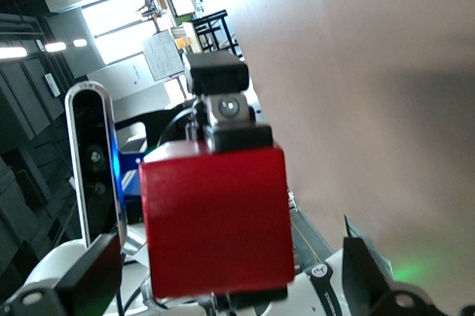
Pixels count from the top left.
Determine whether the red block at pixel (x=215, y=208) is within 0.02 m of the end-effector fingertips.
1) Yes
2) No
2)
